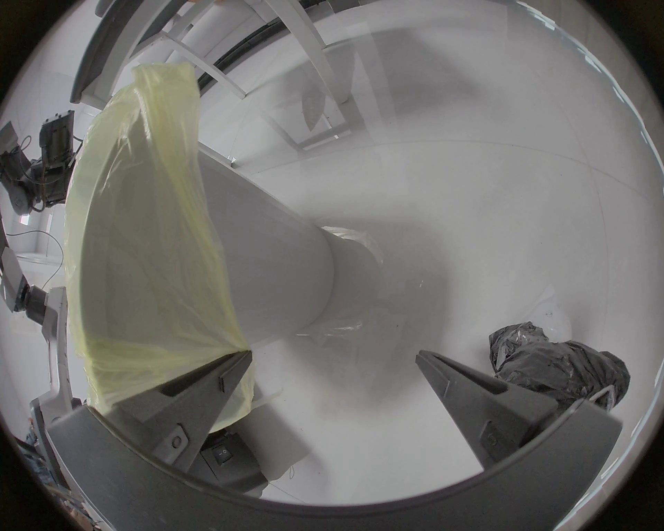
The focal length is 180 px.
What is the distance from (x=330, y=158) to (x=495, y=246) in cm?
27.3

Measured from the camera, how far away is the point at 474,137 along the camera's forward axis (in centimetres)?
17.6

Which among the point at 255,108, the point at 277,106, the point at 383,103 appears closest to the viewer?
the point at 383,103

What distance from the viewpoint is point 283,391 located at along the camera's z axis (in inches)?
10.42

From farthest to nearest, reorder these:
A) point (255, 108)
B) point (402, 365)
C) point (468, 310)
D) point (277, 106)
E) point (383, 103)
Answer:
point (255, 108) → point (277, 106) → point (383, 103) → point (402, 365) → point (468, 310)

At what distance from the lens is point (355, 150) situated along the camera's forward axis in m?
0.254

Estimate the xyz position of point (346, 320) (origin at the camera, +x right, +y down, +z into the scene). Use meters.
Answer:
(0.020, 0.074, 0.235)

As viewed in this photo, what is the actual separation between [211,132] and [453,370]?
3.035 ft

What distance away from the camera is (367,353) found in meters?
0.217

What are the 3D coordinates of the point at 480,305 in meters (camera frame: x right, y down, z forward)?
(0.173, 0.045, 0.166)

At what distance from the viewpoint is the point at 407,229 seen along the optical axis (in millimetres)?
212

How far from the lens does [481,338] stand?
16.0cm

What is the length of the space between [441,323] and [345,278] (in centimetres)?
13.4

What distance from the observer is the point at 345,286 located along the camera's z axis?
23.9 cm

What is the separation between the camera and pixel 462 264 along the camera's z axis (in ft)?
0.591

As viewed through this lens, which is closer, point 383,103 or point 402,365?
point 402,365

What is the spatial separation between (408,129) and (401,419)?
41.7cm

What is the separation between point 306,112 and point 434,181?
311 mm

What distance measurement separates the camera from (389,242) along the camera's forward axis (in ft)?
0.723

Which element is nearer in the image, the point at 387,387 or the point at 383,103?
the point at 387,387

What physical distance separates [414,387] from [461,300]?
0.122 metres

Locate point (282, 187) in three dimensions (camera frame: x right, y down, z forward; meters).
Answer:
(-0.090, -0.146, 0.310)

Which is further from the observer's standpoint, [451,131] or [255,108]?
[255,108]
